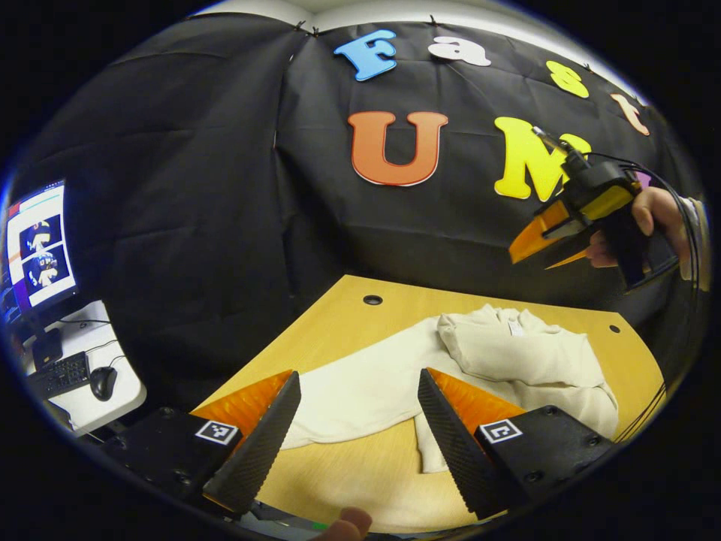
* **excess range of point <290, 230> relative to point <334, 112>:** 18.5 cm.
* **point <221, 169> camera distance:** 56.7 cm.
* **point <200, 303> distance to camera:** 66.6 cm.
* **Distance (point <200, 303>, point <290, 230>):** 42.5 cm.
